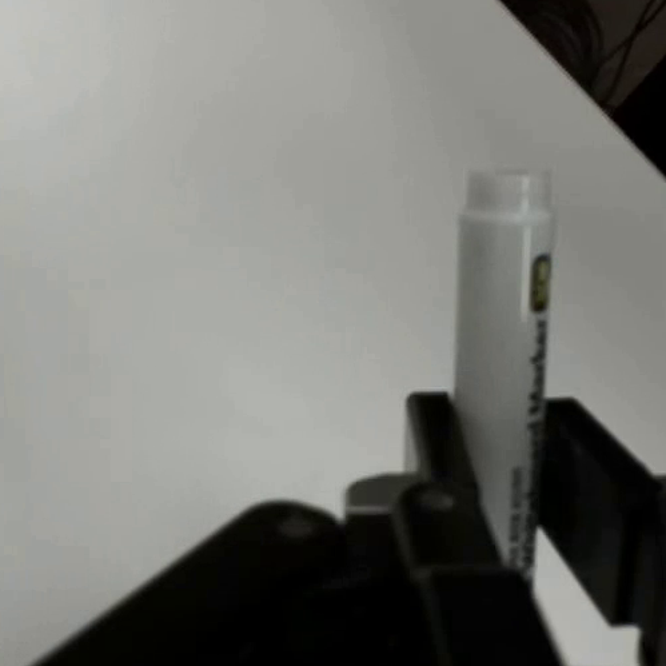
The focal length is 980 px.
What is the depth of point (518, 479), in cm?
16.7
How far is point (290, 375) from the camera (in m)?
0.37
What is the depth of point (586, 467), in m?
0.14
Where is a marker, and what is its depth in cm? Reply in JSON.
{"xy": [499, 291], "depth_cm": 16.2}
